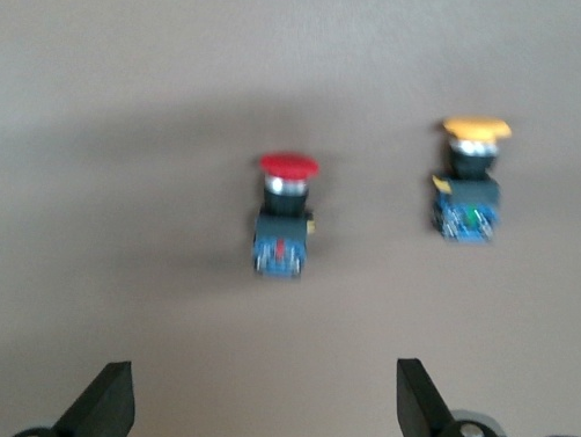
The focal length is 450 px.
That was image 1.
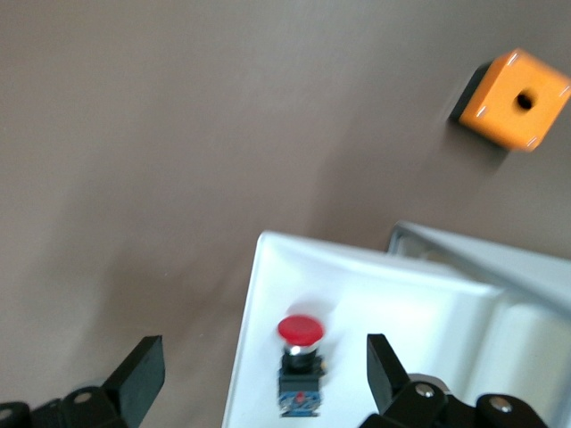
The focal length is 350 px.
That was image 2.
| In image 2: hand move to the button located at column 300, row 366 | 0.022 m to the right, 0.075 m down, 0.107 m forward |
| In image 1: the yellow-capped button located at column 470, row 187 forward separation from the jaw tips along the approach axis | 0.121 m |
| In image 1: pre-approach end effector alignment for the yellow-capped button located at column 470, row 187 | 0.122 m to the right, 0.057 m up |
